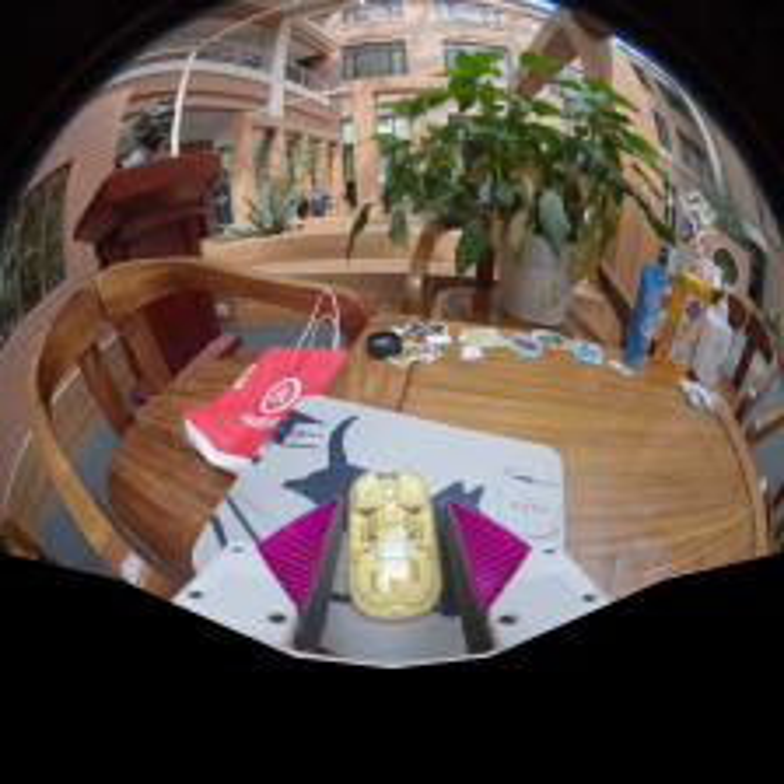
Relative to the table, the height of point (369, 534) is 1.7cm.
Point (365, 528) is 1.7cm above the table.
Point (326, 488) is 0.0cm above the table.
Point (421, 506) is 1.7cm above the table.
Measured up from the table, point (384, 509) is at 1.9cm.
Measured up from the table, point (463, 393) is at 0.0cm.
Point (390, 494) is 1.8cm above the table.
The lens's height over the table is 19.8cm.
